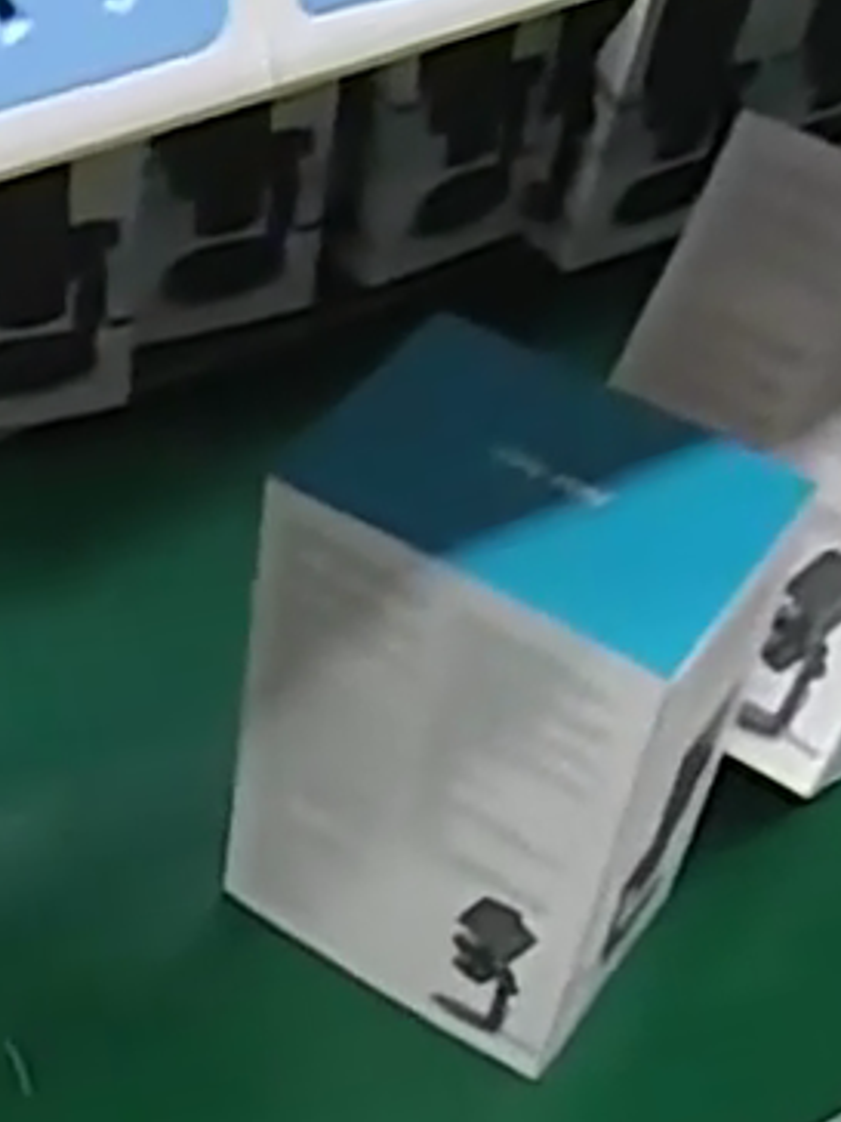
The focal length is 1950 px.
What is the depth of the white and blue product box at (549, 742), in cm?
72.2
